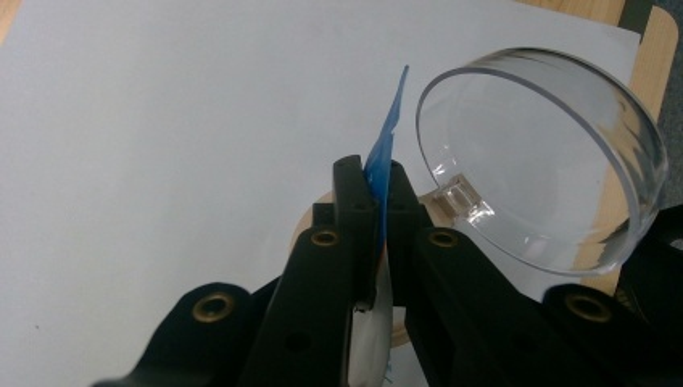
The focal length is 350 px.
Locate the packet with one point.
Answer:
(389, 137)

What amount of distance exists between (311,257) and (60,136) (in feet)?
1.033

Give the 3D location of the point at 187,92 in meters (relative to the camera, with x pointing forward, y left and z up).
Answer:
(0.284, 0.126, 0.083)

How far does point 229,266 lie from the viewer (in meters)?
0.264

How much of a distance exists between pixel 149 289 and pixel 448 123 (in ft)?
0.819

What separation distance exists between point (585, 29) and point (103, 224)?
0.411 meters

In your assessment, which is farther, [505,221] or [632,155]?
[505,221]

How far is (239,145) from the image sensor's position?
27.6 centimetres

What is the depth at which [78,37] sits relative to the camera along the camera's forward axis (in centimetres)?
29.6

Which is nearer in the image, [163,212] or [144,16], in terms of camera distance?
[163,212]

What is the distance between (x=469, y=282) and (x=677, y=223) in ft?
1.884

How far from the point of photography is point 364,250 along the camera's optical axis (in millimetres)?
87

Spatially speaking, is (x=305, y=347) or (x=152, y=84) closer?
(x=305, y=347)

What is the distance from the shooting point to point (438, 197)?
0.550ft

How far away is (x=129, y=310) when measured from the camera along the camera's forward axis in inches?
10.36

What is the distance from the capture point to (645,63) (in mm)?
277

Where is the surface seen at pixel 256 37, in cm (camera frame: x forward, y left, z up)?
(28.8, 7.0, 12.9)

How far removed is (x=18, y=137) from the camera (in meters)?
0.286
